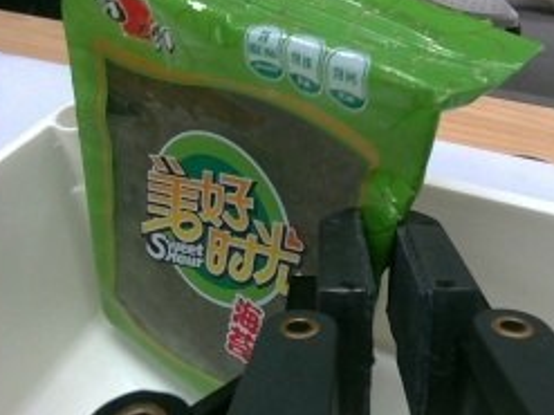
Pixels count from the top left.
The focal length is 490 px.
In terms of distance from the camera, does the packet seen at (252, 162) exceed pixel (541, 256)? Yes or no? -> no
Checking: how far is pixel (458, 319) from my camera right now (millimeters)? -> Pixel (458, 319) sits about 71 millimeters away.
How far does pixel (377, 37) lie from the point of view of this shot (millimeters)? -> That's 87 millimeters.
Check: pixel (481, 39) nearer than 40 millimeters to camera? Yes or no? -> no
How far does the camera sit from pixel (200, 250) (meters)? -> I'd estimate 0.126 meters.
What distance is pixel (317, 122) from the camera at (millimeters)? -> Maybe 92 millimeters.
